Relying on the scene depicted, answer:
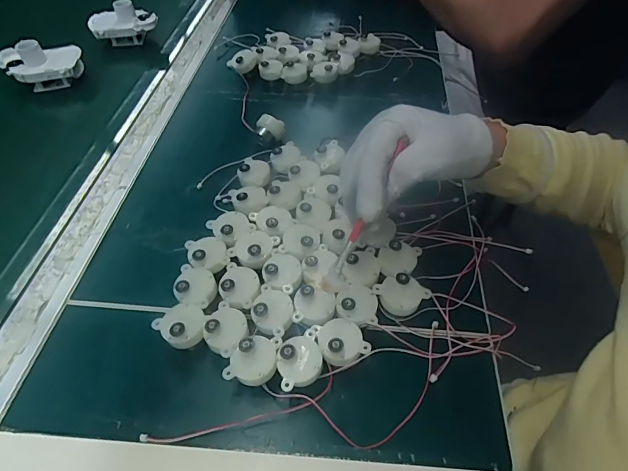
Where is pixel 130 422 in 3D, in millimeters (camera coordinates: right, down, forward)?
(-127, 128, 294)

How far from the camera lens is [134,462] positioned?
279 millimetres

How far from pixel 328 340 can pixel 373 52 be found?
1.418 feet

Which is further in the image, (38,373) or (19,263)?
(19,263)

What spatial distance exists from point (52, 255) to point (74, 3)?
5.703 ft

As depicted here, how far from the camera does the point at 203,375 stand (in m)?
0.311

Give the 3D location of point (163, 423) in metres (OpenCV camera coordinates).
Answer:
(-0.103, 0.129, 0.292)

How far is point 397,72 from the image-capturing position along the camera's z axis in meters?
0.549

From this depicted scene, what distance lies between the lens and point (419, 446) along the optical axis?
280 mm

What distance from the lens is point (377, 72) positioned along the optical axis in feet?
1.800

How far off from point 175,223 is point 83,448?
19.7cm

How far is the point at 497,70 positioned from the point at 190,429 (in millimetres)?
700

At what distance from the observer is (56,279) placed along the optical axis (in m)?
0.366

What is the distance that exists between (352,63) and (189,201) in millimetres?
288

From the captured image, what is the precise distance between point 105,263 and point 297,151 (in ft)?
0.684

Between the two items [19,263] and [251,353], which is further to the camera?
[19,263]

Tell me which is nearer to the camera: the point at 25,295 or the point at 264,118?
the point at 25,295

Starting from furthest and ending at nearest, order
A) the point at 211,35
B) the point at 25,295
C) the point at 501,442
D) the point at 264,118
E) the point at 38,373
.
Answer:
1. the point at 211,35
2. the point at 264,118
3. the point at 25,295
4. the point at 38,373
5. the point at 501,442

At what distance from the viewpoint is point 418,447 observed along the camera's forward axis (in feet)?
0.918

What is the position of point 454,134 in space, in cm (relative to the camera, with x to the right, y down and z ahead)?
(10.3, -7.5, 29.6)

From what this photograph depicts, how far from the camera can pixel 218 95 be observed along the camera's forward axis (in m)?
0.536

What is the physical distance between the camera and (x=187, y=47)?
1.997 feet

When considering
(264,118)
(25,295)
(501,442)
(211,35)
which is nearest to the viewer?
(501,442)
